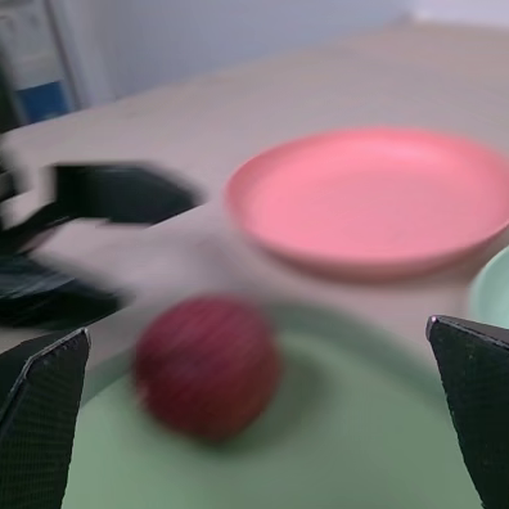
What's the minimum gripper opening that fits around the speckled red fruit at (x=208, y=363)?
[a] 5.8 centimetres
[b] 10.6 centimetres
a
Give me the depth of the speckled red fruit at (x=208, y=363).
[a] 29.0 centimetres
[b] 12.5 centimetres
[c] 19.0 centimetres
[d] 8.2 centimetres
c
